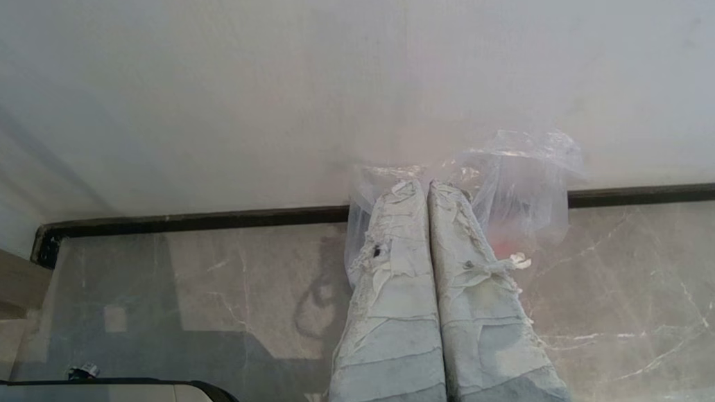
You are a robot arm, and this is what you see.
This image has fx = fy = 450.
Depth estimate for pixel x=265, y=137, please. Answer in metres.
0.601 meters.
Work out how far pixel x=275, y=233 is from the camera's viewpoint. Answer in metres.
0.802 meters.
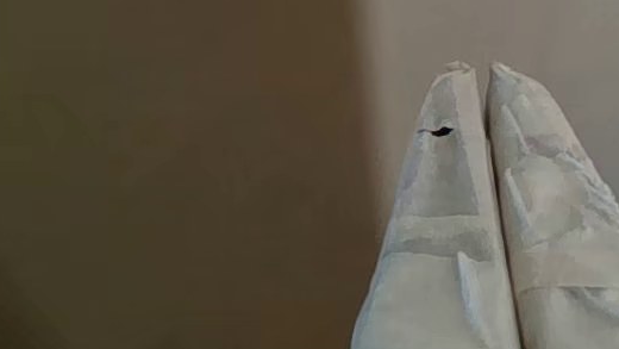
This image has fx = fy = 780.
Depth estimate for pixel x=605, y=68, please. Answer in metres.
0.576 meters.
Work out how far pixel x=433, y=2 is from the camera's viewpoint. Answer in metres.
0.525 meters.
